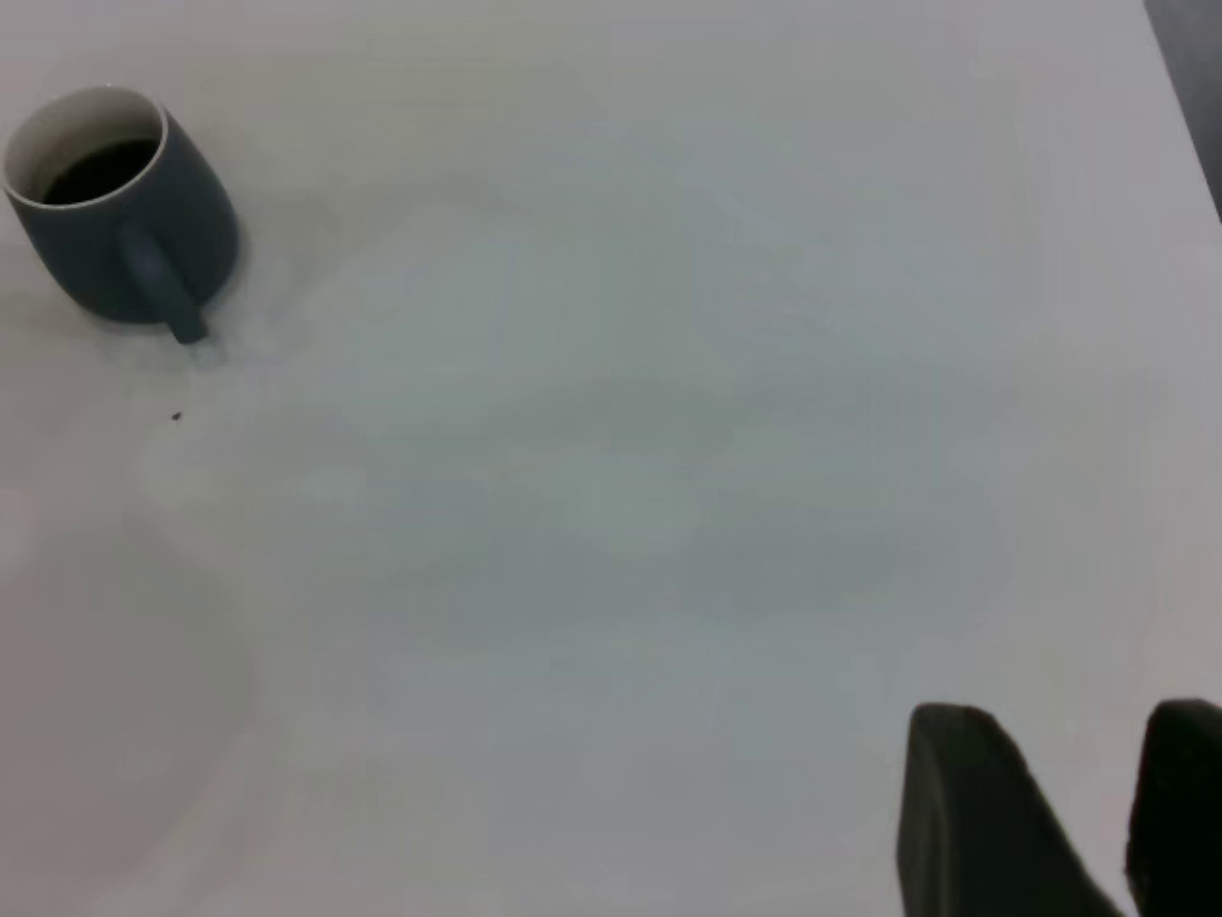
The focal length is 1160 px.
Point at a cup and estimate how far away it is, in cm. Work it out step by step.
Position in the image: (121, 203)
Opposite edges: (50, 270), (209, 164)
Span in pixels = √((209 - 50)² + (270 - 164)²) = 191 px
Real span ≈ 9.0 cm
Depth = focal length · real span / span in pixels = 1160 · 9.0 / 191 = 54.7 cm
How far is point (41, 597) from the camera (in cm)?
52.2
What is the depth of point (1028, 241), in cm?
60.3
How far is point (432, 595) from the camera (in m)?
0.516
